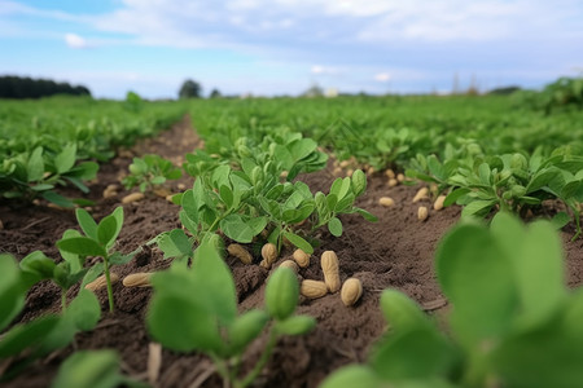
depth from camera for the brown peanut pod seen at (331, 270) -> 627mm
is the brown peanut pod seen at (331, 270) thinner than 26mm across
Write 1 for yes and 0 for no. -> 1
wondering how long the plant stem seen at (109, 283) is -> 44mm
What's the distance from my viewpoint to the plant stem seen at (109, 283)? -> 565mm
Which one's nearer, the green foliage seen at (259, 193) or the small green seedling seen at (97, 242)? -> The small green seedling
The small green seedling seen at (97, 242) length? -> 84mm
